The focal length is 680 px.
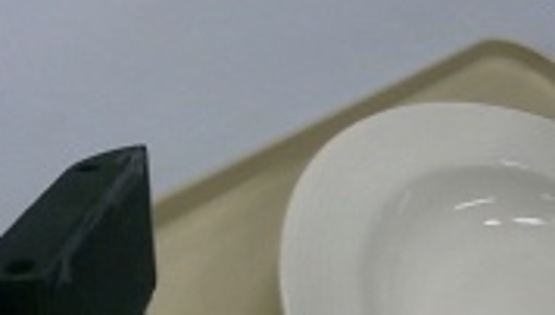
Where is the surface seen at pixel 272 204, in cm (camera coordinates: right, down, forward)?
(-0.1, 1.9, 27.3)

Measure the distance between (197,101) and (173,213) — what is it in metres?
0.08

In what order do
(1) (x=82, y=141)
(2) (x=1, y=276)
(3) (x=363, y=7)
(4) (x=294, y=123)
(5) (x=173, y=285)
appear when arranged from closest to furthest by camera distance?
1. (2) (x=1, y=276)
2. (5) (x=173, y=285)
3. (1) (x=82, y=141)
4. (4) (x=294, y=123)
5. (3) (x=363, y=7)

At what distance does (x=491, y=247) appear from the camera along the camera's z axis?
28.0cm

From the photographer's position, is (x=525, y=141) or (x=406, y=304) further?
(x=525, y=141)

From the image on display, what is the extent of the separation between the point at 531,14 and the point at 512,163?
0.23 metres

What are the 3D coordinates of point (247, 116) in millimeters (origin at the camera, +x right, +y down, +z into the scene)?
(-13, -19, 316)

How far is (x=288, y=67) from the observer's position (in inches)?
13.87

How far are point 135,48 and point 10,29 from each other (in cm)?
5.6

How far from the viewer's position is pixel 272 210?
0.889 feet

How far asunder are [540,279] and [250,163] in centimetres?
12.7

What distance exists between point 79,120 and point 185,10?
105 millimetres

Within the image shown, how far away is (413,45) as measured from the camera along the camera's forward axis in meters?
0.40

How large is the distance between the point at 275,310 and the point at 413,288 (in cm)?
5.4

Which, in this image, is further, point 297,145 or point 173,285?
point 297,145

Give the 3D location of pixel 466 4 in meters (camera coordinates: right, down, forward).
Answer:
(0.131, -0.106, 0.458)

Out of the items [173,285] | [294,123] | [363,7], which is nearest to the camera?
[173,285]

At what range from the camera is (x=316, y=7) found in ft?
1.32

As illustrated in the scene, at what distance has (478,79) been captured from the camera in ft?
1.25

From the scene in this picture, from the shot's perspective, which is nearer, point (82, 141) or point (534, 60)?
point (82, 141)

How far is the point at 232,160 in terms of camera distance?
0.890 ft

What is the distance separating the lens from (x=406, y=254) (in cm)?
26.1

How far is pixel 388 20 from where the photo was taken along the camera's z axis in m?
0.41
